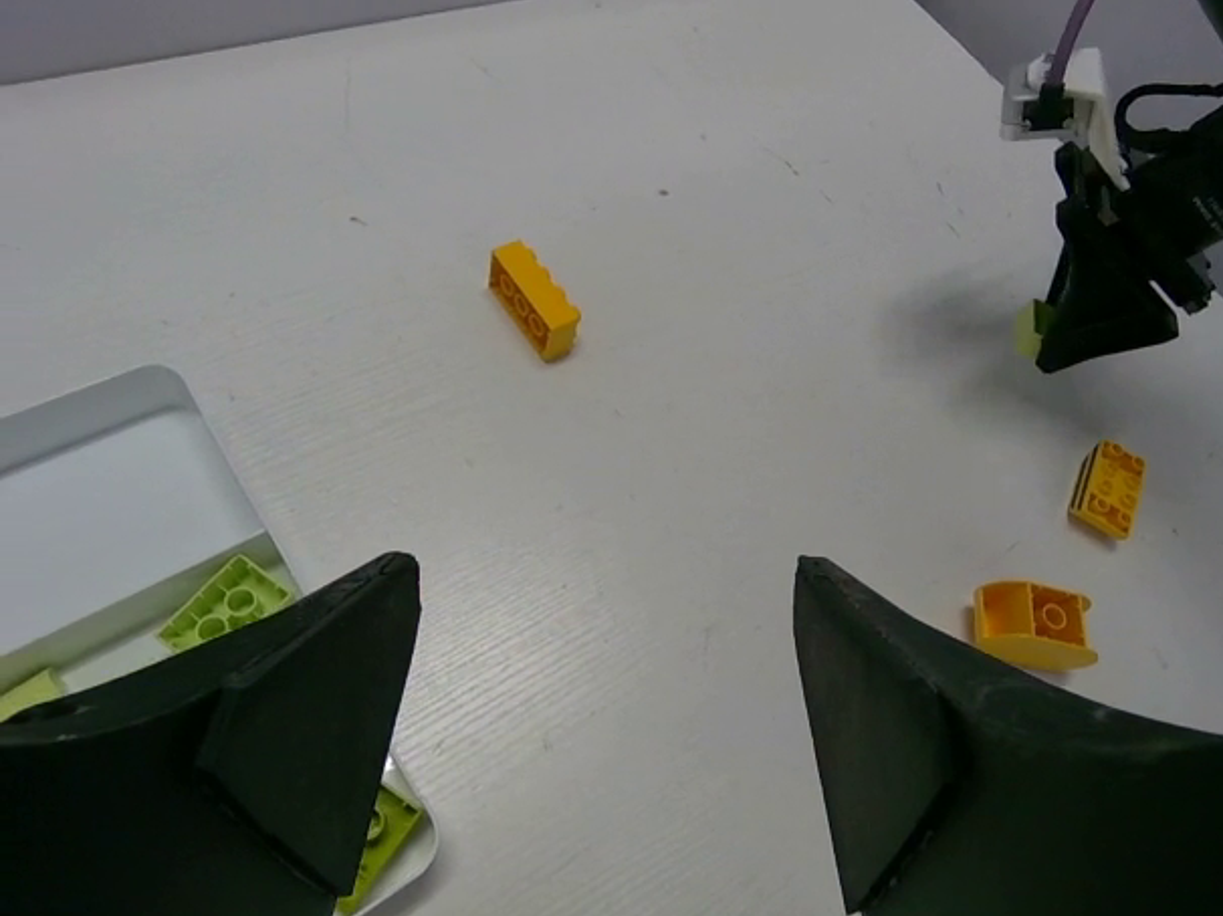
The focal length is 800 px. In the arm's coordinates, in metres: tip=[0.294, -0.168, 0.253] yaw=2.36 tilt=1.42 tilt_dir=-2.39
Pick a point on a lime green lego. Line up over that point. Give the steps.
Lime green lego: at (239, 596)
Spot straight below the gripper: (497, 787)
Gap right in the picture ≈ -0.119 m
Gap up in the picture ≈ 0.069 m
Picture right, in the arm's axes = (cos(yaw), sin(yaw)) = (cos(2.36), sin(2.36)) = (-0.710, 0.704)
Picture up, in the arm's axes = (-sin(yaw), cos(yaw)) = (-0.704, -0.710)
Move = gap right * picture right + gap up * picture up = -0.119 * (-0.710, 0.704) + 0.069 * (-0.704, -0.710) = (0.036, -0.133) m
New position = tip + move = (0.294, -0.168) + (0.036, -0.133) = (0.330, -0.301) m
Distance to move = sqrt(0.036^2 + (-0.133)^2) = 0.138 m
Lined up to begin with (within 0.02 m)? 0.138 >= 0.02, so no
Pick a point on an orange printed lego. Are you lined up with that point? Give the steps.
Orange printed lego: at (521, 283)
Spot straight below the gripper: (497, 787)
Gap right in the picture ≈ -0.012 m (measured parallel to the ground, though from here the point appears right of the landing spot)
Gap up in the picture ≈ 0.262 m
Picture right, in the arm's axes = (cos(yaw), sin(yaw)) = (cos(2.36), sin(2.36)) = (-0.710, 0.704)
Picture up, in the arm's axes = (-sin(yaw), cos(yaw)) = (-0.704, -0.710)
Move = gap right * picture right + gap up * picture up = -0.012 * (-0.710, 0.704) + 0.262 * (-0.704, -0.710) = (-0.176, -0.194) m
New position = tip + move = (0.294, -0.168) + (-0.176, -0.194) = (0.118, -0.362) m
Distance to move = sqrt((-0.176)^2 + (-0.194)^2) = 0.262 m
Lined up (within 0.02 m)? 0.262 >= 0.02, so no
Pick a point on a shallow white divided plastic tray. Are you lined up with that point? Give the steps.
Shallow white divided plastic tray: at (128, 507)
Spot straight below the gripper: (497, 787)
Gap right in the picture ≈ -0.185 m
Gap up in the picture ≈ 0.117 m
Picture right, in the arm's axes = (cos(yaw), sin(yaw)) = (cos(2.36), sin(2.36)) = (-0.710, 0.704)
Picture up, in the arm's axes = (-sin(yaw), cos(yaw)) = (-0.704, -0.710)
Move = gap right * picture right + gap up * picture up = -0.185 * (-0.710, 0.704) + 0.117 * (-0.704, -0.710) = (0.049, -0.213) m
New position = tip + move = (0.294, -0.168) + (0.049, -0.213) = (0.343, -0.381) m
Distance to move = sqrt(0.049^2 + (-0.213)^2) = 0.219 m
Lined up (within 0.02 m)? 0.219 >= 0.02, so no
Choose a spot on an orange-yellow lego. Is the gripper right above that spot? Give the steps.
Orange-yellow lego: at (1030, 626)
Spot straight below the gripper: (497, 787)
Gap right in the picture ≈ 0.261 m
Gap up in the picture ≈ 0.081 m
Picture right, in the arm's axes = (cos(yaw), sin(yaw)) = (cos(2.36), sin(2.36)) = (-0.710, 0.704)
Picture up, in the arm's axes = (-sin(yaw), cos(yaw)) = (-0.704, -0.710)
Move = gap right * picture right + gap up * picture up = 0.261 * (-0.710, 0.704) + 0.081 * (-0.704, -0.710) = (-0.242, 0.126) m
New position = tip + move = (0.294, -0.168) + (-0.242, 0.126) = (0.052, -0.042) m
Distance to move = sqrt((-0.242)^2 + 0.126^2) = 0.273 m
Lined up (within 0.02 m)? 0.273 >= 0.02, so no
